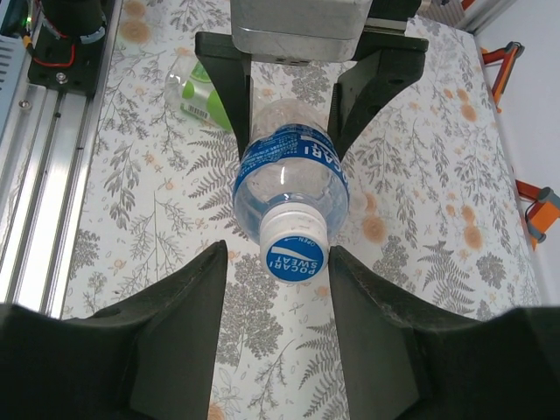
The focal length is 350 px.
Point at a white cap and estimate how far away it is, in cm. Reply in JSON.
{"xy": [294, 241], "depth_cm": 14.0}
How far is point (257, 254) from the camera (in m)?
0.430
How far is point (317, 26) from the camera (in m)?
0.103
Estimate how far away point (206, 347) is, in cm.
10.8
